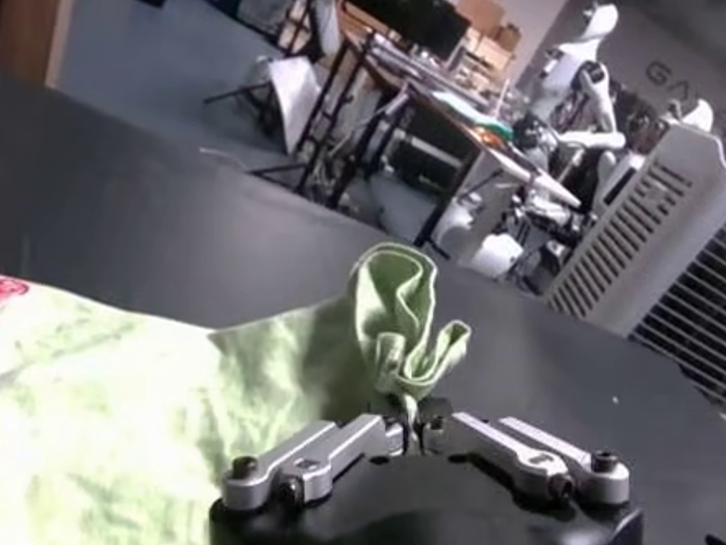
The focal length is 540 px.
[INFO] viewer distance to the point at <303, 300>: 18 in.
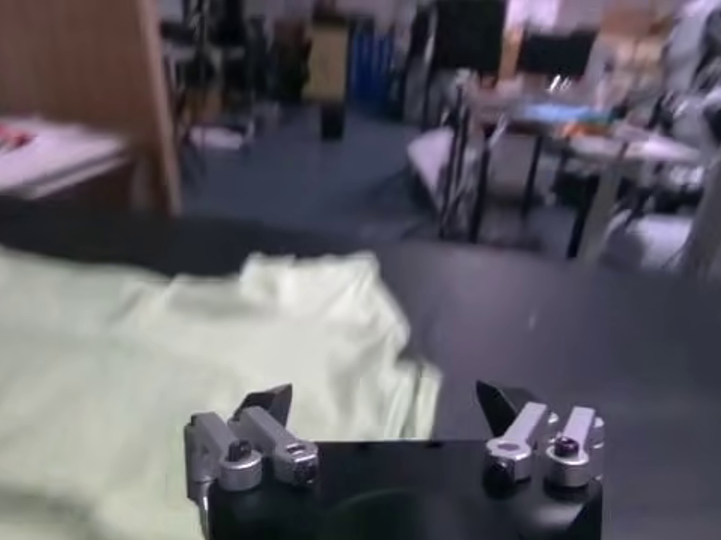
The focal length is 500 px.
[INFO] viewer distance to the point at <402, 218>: 125 in.
